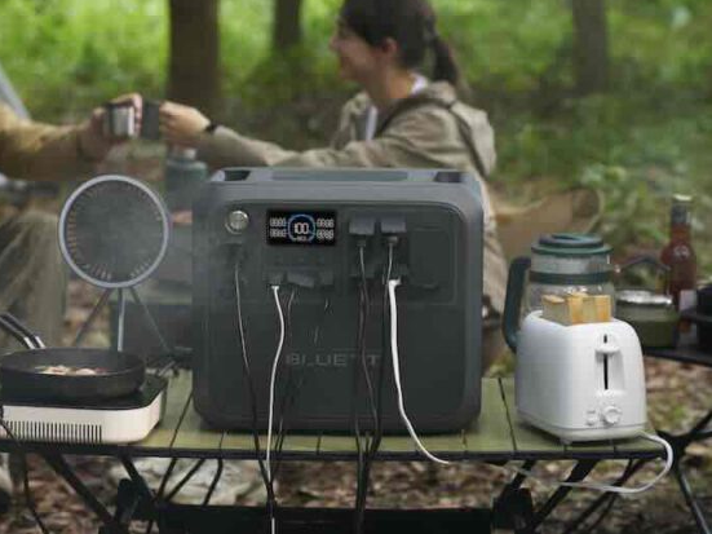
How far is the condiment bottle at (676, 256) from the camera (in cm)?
594.9
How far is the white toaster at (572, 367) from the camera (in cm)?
446.8
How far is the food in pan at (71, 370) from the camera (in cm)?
474.4
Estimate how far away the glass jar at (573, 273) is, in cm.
498.5
